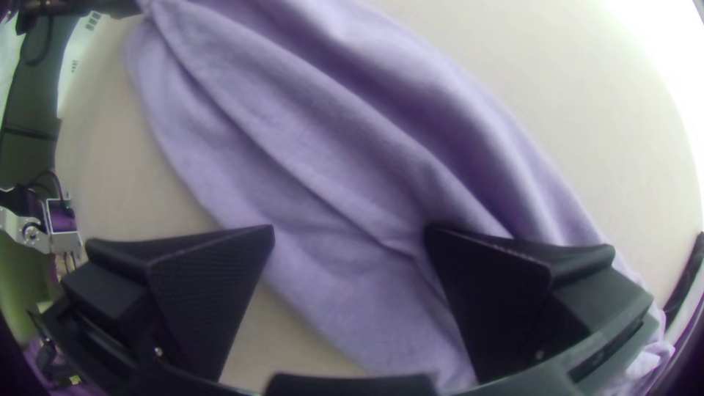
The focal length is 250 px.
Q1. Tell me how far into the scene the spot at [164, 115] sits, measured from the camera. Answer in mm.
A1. 110

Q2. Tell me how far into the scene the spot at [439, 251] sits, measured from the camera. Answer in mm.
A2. 88

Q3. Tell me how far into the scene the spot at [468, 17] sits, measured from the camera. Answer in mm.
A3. 106

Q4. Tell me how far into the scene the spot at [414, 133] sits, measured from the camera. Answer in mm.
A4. 92

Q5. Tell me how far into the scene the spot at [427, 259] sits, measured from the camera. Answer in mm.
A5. 97

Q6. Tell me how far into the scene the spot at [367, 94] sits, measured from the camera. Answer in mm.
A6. 94

